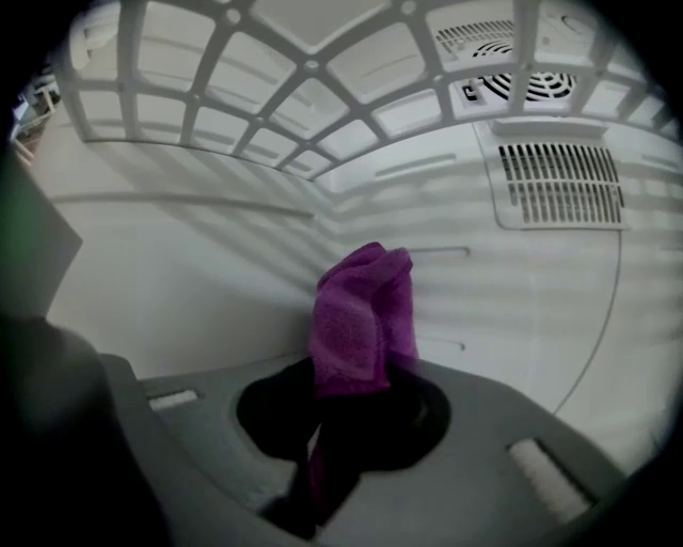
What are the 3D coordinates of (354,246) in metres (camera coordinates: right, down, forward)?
(0.007, -0.018, 0.125)

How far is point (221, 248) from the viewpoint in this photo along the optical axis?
0.073m

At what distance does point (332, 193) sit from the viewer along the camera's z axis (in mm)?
132

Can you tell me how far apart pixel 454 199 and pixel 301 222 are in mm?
101

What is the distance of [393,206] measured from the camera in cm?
10.4

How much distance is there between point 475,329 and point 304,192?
14.9 centimetres

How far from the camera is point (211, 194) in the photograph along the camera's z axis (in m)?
0.066

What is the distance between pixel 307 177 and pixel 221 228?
7.4 cm

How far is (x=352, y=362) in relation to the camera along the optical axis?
7.8cm

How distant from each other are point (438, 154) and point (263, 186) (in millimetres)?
112

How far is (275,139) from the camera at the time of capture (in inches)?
3.56

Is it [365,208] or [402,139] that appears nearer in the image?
[402,139]

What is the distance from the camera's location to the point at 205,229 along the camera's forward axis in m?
0.065

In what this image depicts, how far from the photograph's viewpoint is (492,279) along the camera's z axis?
7.3 centimetres

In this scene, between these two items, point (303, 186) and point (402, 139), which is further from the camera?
point (303, 186)

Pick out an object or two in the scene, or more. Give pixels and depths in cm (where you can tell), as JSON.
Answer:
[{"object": "cloth", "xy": [362, 311], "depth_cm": 8.8}, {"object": "back wall", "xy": [193, 268]}, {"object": "shelf", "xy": [321, 97]}]

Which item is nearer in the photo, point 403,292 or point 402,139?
point 402,139

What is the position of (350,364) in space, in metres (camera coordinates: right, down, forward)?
(0.002, 0.050, 0.078)
